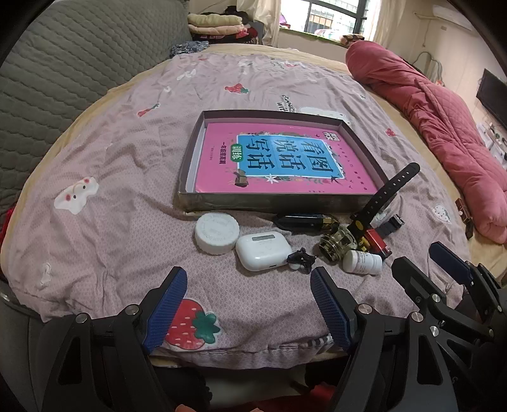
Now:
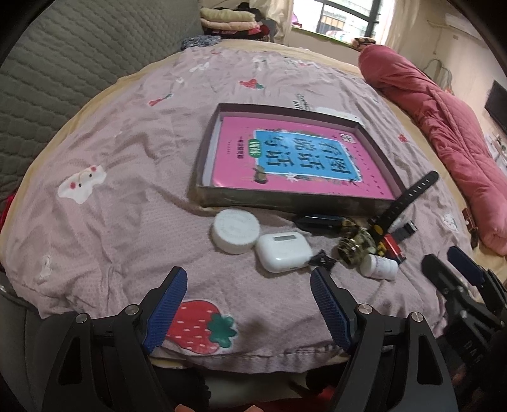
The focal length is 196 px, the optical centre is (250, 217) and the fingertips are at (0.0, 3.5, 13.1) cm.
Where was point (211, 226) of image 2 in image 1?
[194, 230]
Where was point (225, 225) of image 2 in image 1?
[205, 228]
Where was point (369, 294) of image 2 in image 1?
[351, 290]
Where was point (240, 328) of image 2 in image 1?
[222, 325]
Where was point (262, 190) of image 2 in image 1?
[242, 193]
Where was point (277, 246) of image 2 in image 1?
[256, 246]
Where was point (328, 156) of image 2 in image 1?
[310, 155]
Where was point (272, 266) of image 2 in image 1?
[251, 265]
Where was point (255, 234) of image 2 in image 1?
[235, 235]
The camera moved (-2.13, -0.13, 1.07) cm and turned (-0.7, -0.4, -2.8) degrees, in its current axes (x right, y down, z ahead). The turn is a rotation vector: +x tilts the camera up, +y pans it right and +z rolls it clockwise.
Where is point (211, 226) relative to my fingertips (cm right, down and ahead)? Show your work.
In image 1: (194, 230)
Lens distortion: too large to triangulate
Depth ≈ 20.6 cm
Right of the camera = (x − centre x) × depth ÷ focal length = (211 − 250) × 20.6 ÷ 196 = -4.1 cm
Down from the camera = (y − centre y) × depth ÷ focal length = (226 − 217) × 20.6 ÷ 196 = 0.9 cm
From the fingertips = (right, down, depth) − fingertips = (-4.1, 0.9, 20.6) − (0.0, 3.5, 13.1) = (-4.1, -2.6, 7.5) cm
If I closed now, would that point be between the fingertips? no
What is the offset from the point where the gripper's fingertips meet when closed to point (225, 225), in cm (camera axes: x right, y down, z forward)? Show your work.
In image 1: (205, 228)
Lens distortion: small
Corrected for the turn = (205, 228) rotated by (0.7, 0.4, 2.8) degrees = (206, 223)
Parallax in x = 206 − 225 = -19 px
Pixels from centre = 206 − 250 = -44 px
Depth = (focal length × move right − pixels from centre × move ahead) ÷ parallax = (196 × (-2.13) − (-44) × 1.07) ÷ (-19) = (-417.48 − (-47.08)) ÷ (-19) = -370.4 ÷ (-19) = 19.5 cm
Right of the camera = (x − centre x) × depth ÷ focal length = (225 − 250) × 19.5 ÷ 196 = -2.5 cm
Down from the camera = (y − centre y) × depth ÷ focal length = (225 − 217) × 19.5 ÷ 196 = 0.8 cm
From the fingertips = (right, down, depth) − fingertips = (-2.5, 0.8, 19.5) − (0.0, 3.5, 13.1) = (-2.5, -2.7, 6.4) cm
If I closed now, would that point be between the fingertips? no
